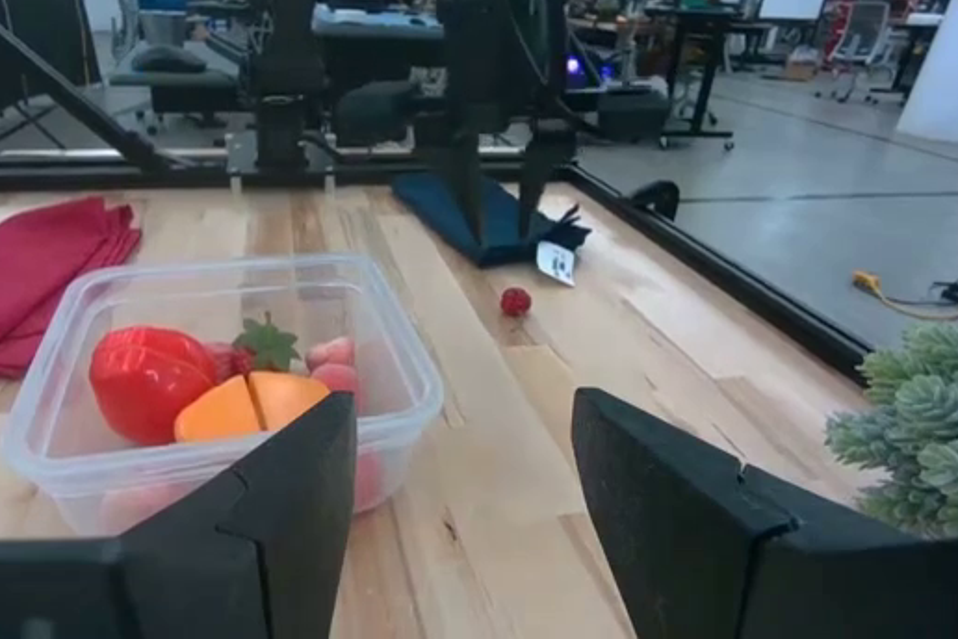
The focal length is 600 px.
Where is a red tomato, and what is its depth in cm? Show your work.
Pixel: (153, 368)
Edge pixels: (111, 425), (179, 332)
Size in the image = √((179 - 111)² + (425 - 332)²) = 115 px
True size ≈ 5.5 cm
Depth = focal length × true size / size in the image = 600 × 5.5 / 115 = 28.7 cm
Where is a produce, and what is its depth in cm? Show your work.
Pixel: (218, 417)
Edge pixels: (176, 427), (251, 402)
Size in the image = √((251 - 176)² + (427 - 402)²) = 79 px
True size ≈ 3.6 cm
Depth = focal length × true size / size in the image = 600 × 3.6 / 79 = 27.3 cm
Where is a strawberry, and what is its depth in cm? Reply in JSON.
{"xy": [515, 298], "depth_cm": 45.5}
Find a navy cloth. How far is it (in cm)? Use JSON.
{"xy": [420, 190], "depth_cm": 67.4}
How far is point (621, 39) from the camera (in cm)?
397.4
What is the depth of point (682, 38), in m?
3.99
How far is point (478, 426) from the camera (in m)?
0.34
